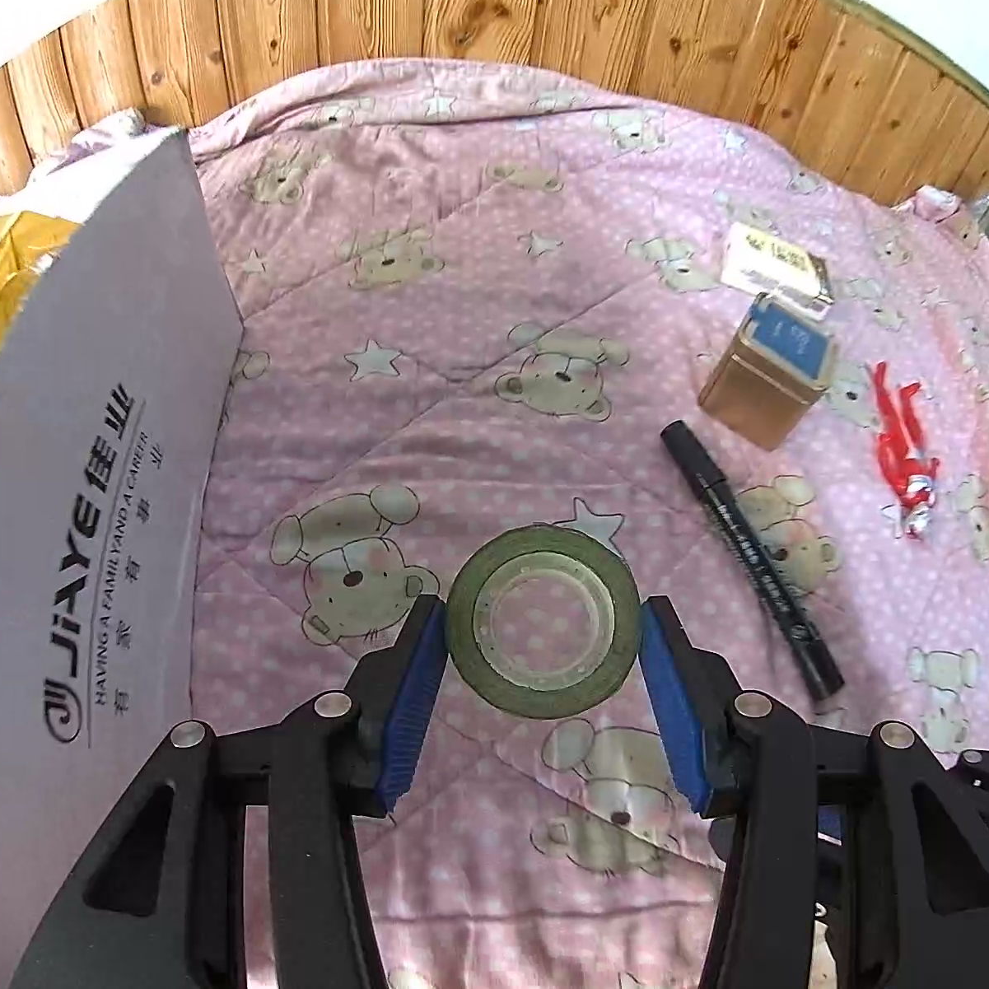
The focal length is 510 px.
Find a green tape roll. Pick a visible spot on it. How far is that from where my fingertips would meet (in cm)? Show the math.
Where the fingertips would meet: pixel (540, 608), depth ≈ 13.1 cm
Green tape roll: pixel (534, 552), depth ≈ 12.9 cm
Forward = object depth - fingertip depth = 12.9 - 13.1 = -0.2 cm
Right of the fingertips ≈ -0.2 cm
Down from the fingertips ≈ -1.5 cm
Total distance = √(forward² + right² + down²) = √((-0.2)² + (-0.2)² + (-1.5)²) = 1.5 cm
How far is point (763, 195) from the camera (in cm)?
36.7
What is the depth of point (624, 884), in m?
0.131
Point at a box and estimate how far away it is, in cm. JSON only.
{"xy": [772, 373], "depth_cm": 20.0}
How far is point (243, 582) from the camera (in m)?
0.167
